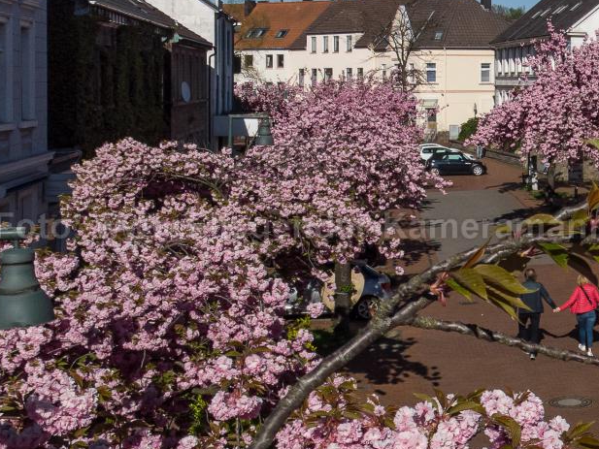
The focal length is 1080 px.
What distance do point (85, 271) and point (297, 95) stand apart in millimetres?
39583

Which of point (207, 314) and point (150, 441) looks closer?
point (150, 441)

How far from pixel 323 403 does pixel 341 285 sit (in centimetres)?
1459

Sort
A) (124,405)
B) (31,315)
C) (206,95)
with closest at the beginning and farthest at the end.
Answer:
(31,315)
(124,405)
(206,95)

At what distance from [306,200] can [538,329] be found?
6.83 m

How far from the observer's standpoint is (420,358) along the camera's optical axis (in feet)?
66.3

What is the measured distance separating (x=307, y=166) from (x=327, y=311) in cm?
503

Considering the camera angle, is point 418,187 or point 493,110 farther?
point 493,110

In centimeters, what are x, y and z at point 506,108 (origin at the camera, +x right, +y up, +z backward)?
(702, 395, -3619)

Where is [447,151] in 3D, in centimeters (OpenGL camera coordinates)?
(779, 384, -5650)

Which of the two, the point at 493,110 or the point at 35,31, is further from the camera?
the point at 493,110

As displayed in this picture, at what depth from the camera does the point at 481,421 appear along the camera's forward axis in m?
6.13

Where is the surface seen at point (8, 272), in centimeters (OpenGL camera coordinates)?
(-157, -26, -588)

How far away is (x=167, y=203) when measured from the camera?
14254 millimetres

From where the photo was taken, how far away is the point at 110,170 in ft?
49.5

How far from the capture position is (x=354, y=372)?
18.7 meters

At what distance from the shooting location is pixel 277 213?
14900 mm

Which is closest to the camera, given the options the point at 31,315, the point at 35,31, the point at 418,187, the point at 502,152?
the point at 31,315

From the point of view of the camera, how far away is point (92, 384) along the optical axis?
7885 millimetres

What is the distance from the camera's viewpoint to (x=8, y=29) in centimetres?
1986

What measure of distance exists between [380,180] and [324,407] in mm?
18460

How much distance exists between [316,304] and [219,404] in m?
3.91

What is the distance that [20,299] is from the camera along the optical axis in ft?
19.3
